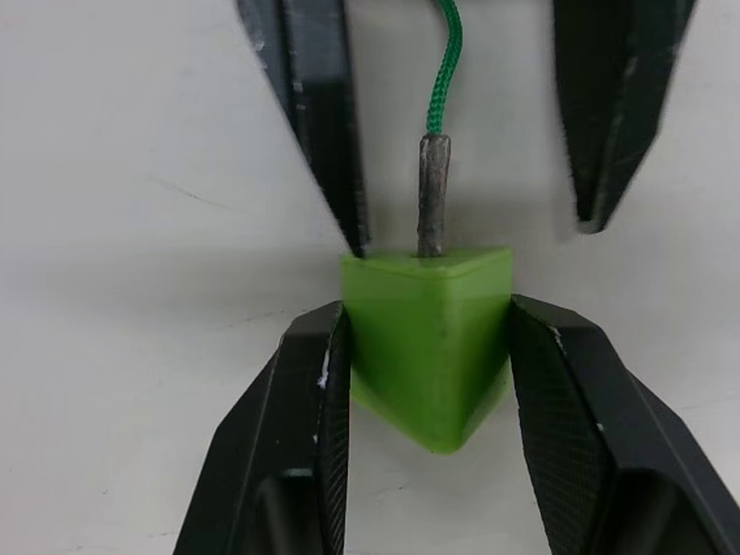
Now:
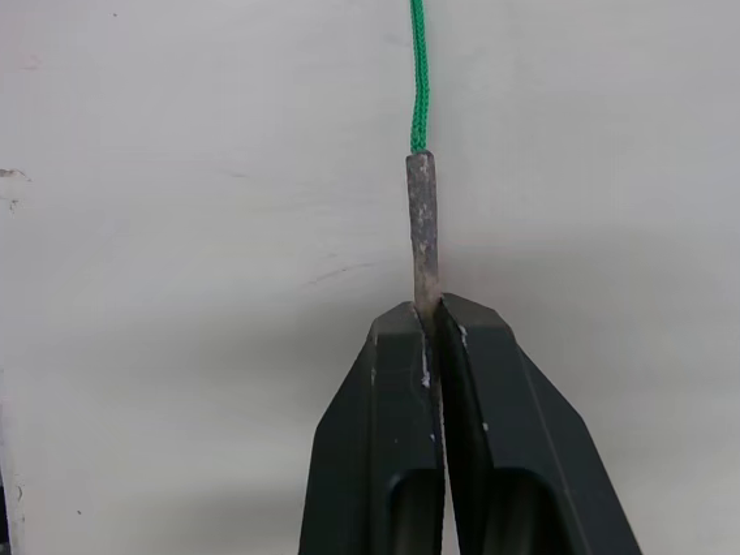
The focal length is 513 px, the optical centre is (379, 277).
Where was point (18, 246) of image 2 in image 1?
out of view
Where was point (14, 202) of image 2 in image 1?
out of view
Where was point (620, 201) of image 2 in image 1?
[572, 285]
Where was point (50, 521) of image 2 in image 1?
out of view
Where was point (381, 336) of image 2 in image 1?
on the gripper
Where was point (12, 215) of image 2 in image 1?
out of view
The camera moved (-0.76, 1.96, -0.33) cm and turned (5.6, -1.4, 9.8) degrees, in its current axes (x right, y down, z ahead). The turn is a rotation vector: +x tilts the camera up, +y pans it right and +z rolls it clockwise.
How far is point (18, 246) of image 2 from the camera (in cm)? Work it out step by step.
Match in image 1: out of view, so can't triangulate
Estimated depth ~ 10.6 cm
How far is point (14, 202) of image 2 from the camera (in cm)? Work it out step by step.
Match in image 1: out of view, so can't triangulate
Estimated depth ~ 10.7 cm
